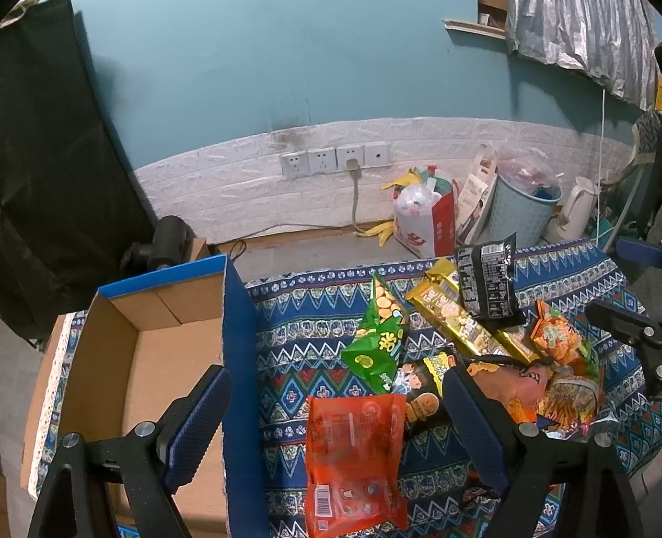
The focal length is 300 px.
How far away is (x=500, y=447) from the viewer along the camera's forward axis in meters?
0.058

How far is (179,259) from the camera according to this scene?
84.5 centimetres

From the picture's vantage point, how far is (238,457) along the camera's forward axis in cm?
19.9

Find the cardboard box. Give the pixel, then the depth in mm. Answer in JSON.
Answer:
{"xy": [165, 347], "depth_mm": 376}

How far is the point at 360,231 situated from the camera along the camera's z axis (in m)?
1.048

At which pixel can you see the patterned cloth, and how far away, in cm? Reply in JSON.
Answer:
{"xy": [318, 309], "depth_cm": 38.0}

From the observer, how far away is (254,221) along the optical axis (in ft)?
3.298

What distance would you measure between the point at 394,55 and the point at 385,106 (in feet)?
0.534

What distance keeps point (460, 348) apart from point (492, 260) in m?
0.111

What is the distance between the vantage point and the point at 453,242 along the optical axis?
34.60 inches

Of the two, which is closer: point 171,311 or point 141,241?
point 171,311

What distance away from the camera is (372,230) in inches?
40.77

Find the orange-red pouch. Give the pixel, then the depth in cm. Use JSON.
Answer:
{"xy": [353, 458], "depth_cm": 22.5}

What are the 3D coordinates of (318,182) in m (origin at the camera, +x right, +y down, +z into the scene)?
(-0.042, -0.278, 0.917)

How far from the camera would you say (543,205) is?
0.695 m

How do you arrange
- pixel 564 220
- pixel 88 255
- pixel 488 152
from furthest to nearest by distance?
pixel 564 220, pixel 488 152, pixel 88 255

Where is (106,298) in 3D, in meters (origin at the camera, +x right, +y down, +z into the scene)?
(-0.329, 0.037, 0.337)

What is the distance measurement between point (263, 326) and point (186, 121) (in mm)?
700

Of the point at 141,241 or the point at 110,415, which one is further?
the point at 141,241

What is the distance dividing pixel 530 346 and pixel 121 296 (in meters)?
0.554
